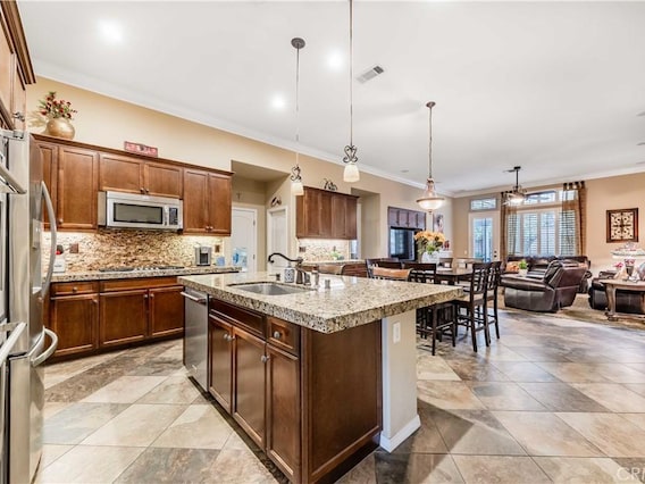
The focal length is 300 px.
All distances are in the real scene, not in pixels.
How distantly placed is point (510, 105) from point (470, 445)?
4108 millimetres

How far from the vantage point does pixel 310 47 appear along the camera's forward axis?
9.40 ft

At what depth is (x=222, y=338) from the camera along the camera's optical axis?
2.10m

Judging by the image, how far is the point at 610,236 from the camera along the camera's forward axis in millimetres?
7268

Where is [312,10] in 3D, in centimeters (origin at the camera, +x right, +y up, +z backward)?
(-7, 187, -242)

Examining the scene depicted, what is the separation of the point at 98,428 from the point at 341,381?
174cm

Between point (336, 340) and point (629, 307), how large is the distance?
6242mm

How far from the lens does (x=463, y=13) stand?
238cm

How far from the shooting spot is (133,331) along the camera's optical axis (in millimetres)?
3497

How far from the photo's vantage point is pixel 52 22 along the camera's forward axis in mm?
2718

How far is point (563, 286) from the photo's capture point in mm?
5333

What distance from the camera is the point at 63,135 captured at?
10.9ft

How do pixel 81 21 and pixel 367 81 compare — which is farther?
pixel 367 81

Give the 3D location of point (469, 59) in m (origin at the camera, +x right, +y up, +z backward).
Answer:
(1.51, 1.87, -2.99)

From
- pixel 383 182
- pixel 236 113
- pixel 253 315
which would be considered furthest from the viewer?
pixel 383 182

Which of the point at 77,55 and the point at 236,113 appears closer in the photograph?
the point at 77,55

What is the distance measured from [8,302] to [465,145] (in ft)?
20.5

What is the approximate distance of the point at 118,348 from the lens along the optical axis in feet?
11.4

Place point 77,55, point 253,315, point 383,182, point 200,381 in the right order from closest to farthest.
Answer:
point 253,315 < point 200,381 < point 77,55 < point 383,182

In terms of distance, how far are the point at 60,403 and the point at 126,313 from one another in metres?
1.19

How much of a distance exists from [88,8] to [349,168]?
2494 mm

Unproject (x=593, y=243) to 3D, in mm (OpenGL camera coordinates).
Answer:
(7155, -47, -7547)

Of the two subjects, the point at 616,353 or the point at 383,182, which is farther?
the point at 383,182
